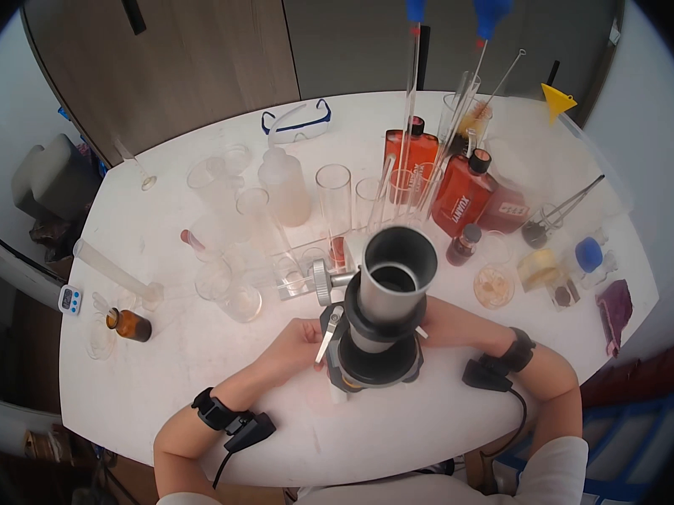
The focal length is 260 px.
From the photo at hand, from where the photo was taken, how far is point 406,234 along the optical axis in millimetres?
363

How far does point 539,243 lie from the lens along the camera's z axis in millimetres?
356

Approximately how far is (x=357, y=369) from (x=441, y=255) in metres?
0.26

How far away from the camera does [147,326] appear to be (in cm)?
32.5

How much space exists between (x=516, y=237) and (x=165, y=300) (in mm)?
601

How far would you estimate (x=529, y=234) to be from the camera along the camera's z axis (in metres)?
0.36

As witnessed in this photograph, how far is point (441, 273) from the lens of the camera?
0.36 metres

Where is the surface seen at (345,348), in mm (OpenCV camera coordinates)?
(7, 71, 183)

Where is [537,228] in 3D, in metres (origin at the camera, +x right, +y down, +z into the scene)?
(0.364, -0.044, 0.365)

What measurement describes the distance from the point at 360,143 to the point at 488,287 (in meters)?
0.38

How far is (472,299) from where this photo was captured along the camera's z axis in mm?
334

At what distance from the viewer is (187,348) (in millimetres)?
315

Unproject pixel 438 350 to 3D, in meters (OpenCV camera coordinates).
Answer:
(0.124, 0.119, 0.281)

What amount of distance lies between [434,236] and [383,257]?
0.313 ft

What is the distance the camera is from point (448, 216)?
36.1cm

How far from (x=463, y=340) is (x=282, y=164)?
30.4 cm

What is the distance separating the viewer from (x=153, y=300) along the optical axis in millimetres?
353
